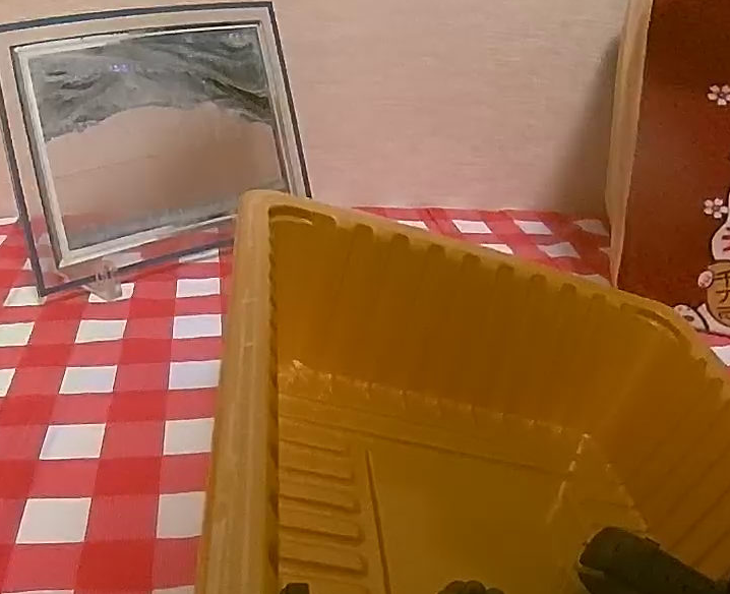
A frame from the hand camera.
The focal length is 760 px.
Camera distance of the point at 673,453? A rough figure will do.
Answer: 11 inches.
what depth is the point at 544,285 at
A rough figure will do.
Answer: 13 inches.
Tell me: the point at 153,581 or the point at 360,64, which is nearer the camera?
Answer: The point at 153,581.
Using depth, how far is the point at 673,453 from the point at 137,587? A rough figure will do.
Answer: 9 inches.
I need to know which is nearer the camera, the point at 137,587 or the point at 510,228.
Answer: The point at 137,587.
